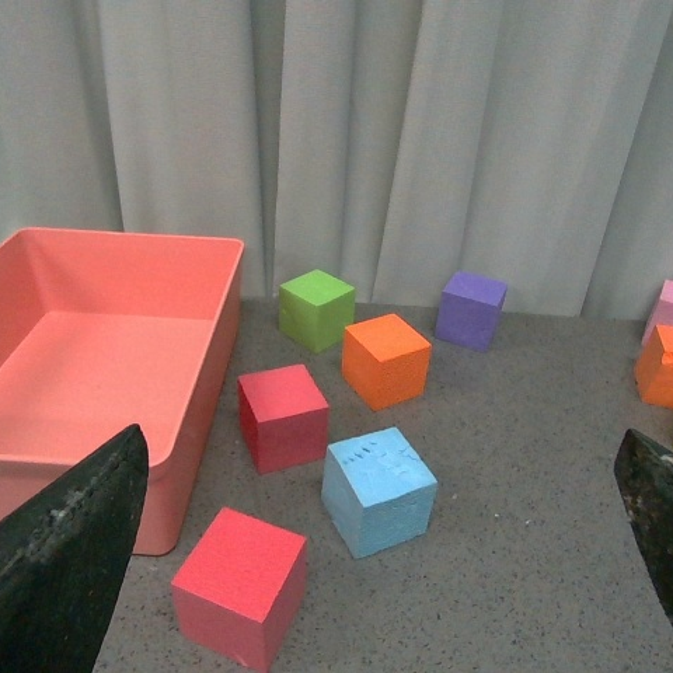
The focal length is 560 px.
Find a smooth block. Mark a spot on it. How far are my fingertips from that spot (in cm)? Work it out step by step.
Where the fingertips would meet: pixel (382, 446), depth ≈ 10.2 cm
Smooth block: pixel (377, 494), depth ≈ 37.6 cm
Ahead = object depth - fingertip depth = 37.6 - 10.2 = 27.4 cm
Right of the fingertips ≈ 2.5 cm
Down from the fingertips ≈ 8.2 cm
Total distance = sqrt(ahead^2 + right^2 + down^2) = sqrt(27.4^2 + 2.5^2 + 8.2^2) = 28.7 cm
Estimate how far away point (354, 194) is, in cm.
65.0
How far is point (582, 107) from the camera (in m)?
0.57
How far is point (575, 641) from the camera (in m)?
0.36
